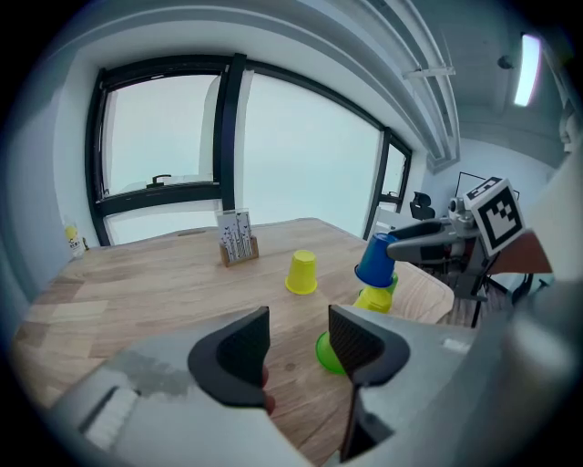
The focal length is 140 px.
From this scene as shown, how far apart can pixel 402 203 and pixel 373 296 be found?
260.2cm

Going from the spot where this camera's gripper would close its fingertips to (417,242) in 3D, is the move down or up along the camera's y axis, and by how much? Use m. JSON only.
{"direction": "up", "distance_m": 0.047}

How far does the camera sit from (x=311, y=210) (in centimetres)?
124.2

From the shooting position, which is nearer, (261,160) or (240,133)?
(240,133)

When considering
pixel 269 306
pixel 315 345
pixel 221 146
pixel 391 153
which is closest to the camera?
pixel 315 345

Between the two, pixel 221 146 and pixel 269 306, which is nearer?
pixel 269 306

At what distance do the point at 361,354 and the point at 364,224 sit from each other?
6.403 ft

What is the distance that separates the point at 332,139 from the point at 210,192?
107.3 cm

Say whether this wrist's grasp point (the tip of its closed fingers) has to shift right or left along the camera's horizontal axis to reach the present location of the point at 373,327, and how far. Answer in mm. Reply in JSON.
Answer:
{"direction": "right", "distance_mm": 30}

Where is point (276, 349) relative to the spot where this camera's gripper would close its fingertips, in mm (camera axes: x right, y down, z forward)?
(-36, 116, 61)

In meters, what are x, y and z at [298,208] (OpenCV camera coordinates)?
(0.028, -0.247, 1.163)

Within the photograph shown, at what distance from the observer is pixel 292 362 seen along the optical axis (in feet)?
0.51

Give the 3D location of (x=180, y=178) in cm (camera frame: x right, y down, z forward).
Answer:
(-70.5, -36.4, 66.7)

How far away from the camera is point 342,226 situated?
1544mm

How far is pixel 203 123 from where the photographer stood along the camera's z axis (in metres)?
0.59

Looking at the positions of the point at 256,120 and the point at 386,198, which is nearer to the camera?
the point at 256,120

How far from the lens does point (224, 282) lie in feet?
0.95

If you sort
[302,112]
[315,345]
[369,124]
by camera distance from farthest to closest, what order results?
[369,124] → [302,112] → [315,345]

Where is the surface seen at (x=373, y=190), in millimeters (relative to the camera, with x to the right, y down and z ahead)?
(993, -592, 1546)

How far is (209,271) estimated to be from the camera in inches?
12.50

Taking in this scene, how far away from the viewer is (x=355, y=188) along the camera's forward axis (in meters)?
1.42

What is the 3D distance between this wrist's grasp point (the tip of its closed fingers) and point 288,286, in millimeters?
193

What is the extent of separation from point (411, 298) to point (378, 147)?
1.80m

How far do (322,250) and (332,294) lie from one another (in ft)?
0.66

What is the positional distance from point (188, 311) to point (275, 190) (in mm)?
944

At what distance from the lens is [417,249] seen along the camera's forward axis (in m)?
0.14

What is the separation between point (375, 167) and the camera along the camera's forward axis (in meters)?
1.44
